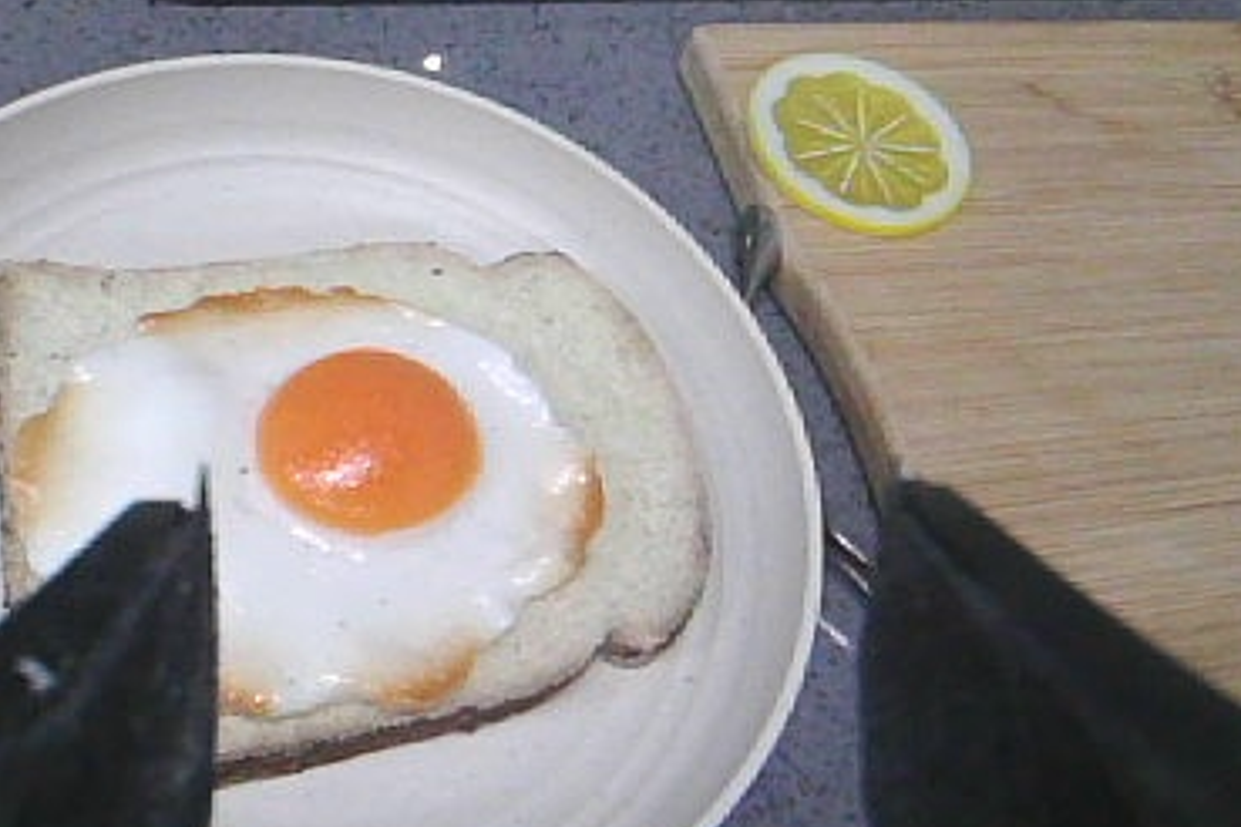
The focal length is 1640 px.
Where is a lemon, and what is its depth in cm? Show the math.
Pixel: (855, 142)
Edges: (755, 91), (963, 195)
Size in the image = √((963 - 755)² + (195 - 91)²) = 233 px
Physical size ≈ 5.7 cm
Depth = focal length × physical size / size in the image = 1640 × 5.7 / 233 = 40.1 cm
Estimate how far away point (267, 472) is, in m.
0.301
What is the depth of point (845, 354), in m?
0.372
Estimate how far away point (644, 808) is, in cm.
29.0
